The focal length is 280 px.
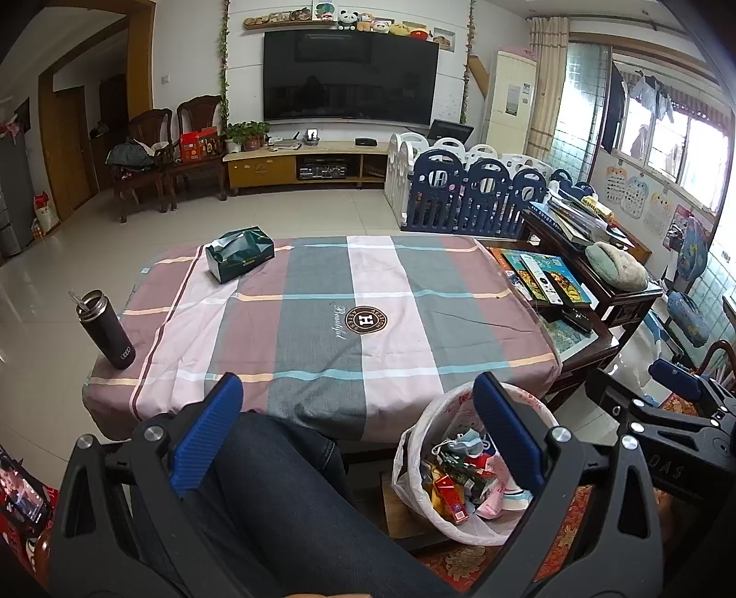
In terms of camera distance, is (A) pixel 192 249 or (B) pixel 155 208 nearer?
(A) pixel 192 249

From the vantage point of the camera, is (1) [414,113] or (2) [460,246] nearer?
(2) [460,246]

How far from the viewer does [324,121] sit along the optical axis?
2.391 metres

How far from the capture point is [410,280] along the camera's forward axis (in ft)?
2.213

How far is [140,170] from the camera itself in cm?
194.6

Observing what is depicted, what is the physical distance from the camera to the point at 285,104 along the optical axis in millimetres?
2208

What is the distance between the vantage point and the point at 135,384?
390mm

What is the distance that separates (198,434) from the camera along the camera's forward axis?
0.226 ft

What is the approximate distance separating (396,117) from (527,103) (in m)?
1.396

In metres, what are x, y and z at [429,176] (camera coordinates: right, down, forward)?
(0.475, -0.771, 1.669)

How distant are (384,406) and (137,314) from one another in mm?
588

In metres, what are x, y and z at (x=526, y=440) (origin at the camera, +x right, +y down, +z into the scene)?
(0.051, 0.044, 0.066)

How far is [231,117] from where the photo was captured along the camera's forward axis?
221.6 centimetres

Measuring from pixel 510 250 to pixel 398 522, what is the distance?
0.814 meters

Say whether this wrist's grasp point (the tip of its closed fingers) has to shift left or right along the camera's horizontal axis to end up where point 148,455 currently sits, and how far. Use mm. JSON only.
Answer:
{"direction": "left", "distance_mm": 55}

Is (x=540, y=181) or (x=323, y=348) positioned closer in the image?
(x=323, y=348)

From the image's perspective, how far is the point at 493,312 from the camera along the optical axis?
598 millimetres

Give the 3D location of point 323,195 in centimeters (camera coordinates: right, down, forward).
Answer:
(-29.4, -89.2, 240.3)

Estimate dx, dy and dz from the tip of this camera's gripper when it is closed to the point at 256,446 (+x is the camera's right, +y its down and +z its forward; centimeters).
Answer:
(-11.5, 13.9, 14.8)

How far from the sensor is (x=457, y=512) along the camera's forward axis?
0.328 m

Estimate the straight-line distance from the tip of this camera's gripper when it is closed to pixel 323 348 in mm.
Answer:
384

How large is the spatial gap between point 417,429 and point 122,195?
3.155m

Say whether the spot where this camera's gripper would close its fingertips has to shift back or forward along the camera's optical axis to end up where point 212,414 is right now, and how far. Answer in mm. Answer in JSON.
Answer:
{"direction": "back", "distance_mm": 50}

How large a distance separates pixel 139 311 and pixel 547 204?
134.0 centimetres

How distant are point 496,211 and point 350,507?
209.3 cm

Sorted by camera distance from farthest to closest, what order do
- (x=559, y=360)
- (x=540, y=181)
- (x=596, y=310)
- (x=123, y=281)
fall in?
(x=540, y=181) → (x=123, y=281) → (x=596, y=310) → (x=559, y=360)

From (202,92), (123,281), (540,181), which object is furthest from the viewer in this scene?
(202,92)
